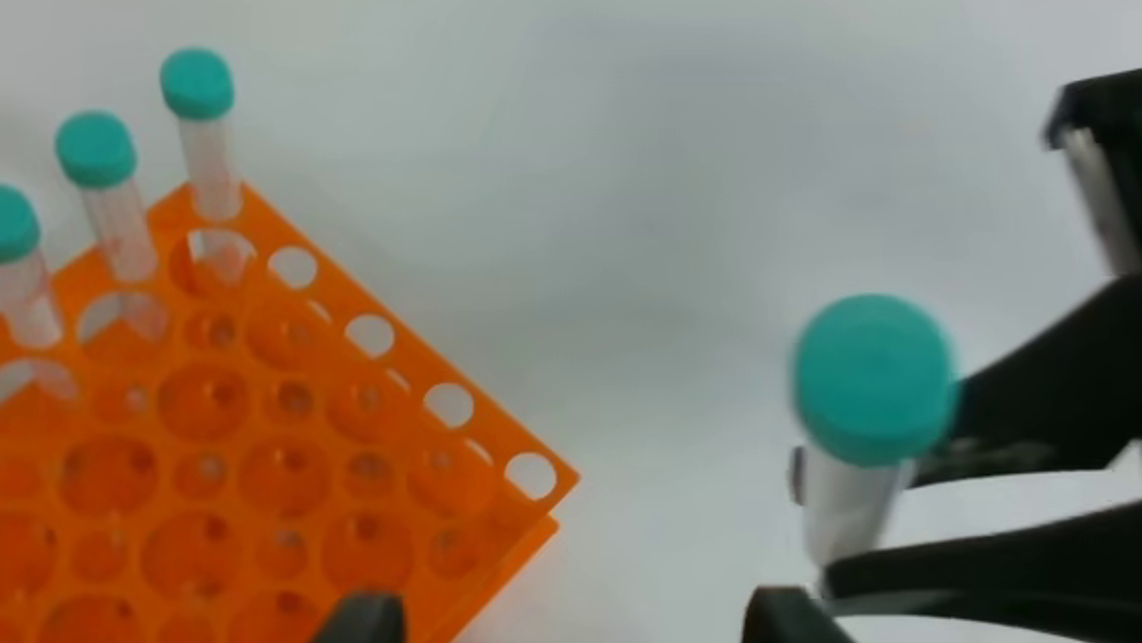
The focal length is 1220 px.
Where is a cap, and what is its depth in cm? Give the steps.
Pixel: (875, 381)
Edge pixels: (862, 298), (885, 463)
Size in pixels = √((885 - 862)² + (463 - 298)²) = 167 px
Actual size ≈ 2.1 cm
Depth = focal length · actual size / size in pixels = 1220 · 2.1 / 167 = 15.3 cm
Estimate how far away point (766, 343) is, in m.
0.475
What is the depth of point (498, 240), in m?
0.478
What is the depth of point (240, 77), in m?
0.495
